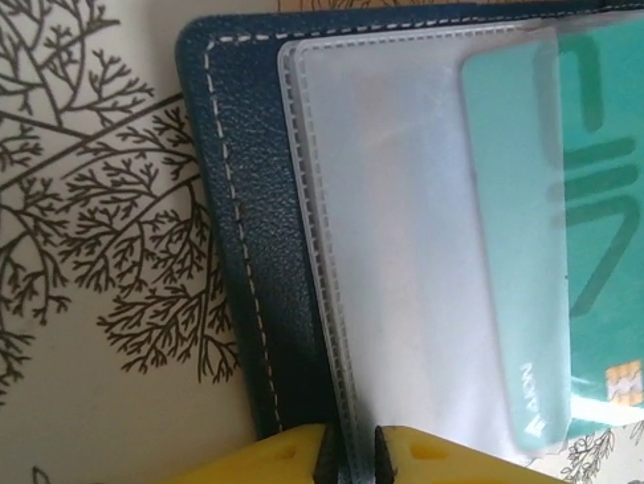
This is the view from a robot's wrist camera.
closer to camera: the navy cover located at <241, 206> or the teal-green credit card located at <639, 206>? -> Going with the navy cover.
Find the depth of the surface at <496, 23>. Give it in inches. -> Maybe 3.7 inches.
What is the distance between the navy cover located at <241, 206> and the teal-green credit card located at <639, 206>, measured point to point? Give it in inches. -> Somewhere around 3.2 inches.
